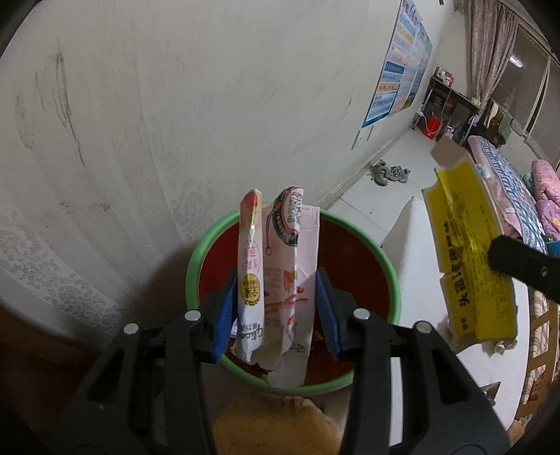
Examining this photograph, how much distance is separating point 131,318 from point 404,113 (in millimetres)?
1905

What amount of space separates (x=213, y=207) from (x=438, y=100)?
283.0 cm

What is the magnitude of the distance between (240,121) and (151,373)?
307mm

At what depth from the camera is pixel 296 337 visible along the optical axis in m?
0.10

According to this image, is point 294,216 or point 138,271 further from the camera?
point 138,271

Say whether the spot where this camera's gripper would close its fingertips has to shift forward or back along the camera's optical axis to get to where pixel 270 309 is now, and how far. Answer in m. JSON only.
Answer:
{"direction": "back", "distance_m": 0.027}

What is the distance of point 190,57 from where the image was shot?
0.537 feet

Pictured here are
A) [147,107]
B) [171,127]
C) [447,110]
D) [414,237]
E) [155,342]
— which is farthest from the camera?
[447,110]

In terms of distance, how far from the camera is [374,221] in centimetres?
97.2

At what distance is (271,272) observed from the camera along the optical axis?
10.9 centimetres

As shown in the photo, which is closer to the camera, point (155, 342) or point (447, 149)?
point (155, 342)

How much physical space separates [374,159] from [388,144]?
30.5 cm

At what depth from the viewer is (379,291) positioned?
0.801ft

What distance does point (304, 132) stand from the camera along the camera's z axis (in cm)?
43.8

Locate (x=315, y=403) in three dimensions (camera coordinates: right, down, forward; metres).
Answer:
(0.045, 0.225, 0.190)

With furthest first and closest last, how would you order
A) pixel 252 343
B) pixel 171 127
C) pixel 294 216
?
pixel 171 127, pixel 294 216, pixel 252 343

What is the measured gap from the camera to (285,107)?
339 mm

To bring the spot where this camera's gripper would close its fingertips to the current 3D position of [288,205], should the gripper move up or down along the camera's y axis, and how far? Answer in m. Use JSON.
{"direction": "up", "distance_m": 0.043}

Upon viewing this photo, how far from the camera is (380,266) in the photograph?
0.823 ft

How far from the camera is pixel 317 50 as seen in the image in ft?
0.94

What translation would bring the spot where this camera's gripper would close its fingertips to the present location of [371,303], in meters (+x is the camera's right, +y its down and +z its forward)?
(0.123, 0.075, 0.119)

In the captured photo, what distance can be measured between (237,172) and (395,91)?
0.92 meters

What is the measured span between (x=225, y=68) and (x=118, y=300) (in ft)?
1.31

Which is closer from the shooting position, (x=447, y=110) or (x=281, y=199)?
(x=281, y=199)

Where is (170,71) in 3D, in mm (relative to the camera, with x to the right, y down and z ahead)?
(-110, -151, 160)

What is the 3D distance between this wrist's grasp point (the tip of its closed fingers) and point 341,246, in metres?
0.20

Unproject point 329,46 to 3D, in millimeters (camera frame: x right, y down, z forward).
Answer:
(94, -325, 297)
